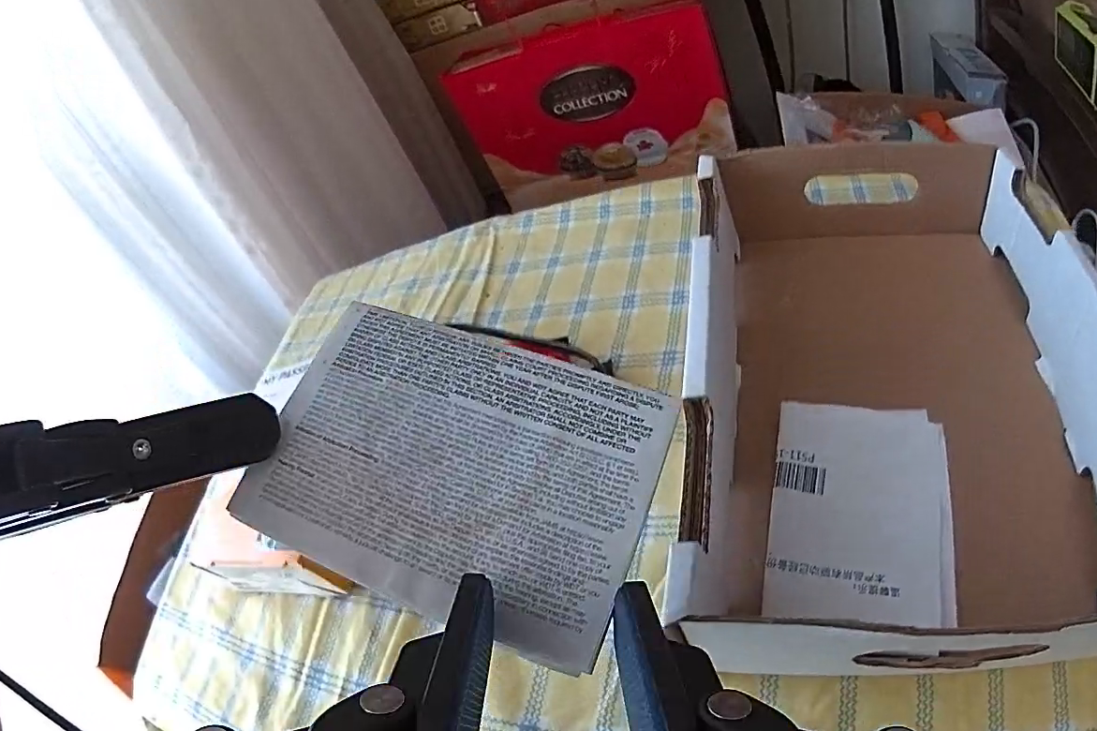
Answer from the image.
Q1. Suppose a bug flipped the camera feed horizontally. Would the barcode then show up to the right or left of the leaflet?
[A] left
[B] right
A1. A

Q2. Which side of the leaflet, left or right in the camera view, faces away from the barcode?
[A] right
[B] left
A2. B

